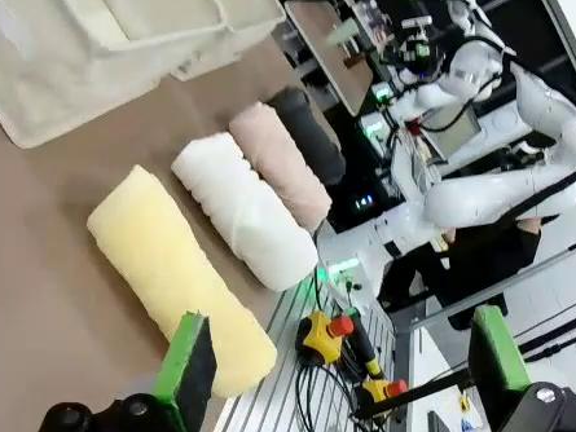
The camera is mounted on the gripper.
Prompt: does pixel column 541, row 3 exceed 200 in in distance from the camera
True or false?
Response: false

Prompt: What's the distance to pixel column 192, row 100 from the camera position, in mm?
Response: 667

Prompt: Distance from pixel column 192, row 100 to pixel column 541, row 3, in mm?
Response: 4584

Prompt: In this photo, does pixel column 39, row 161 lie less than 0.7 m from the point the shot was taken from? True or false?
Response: true

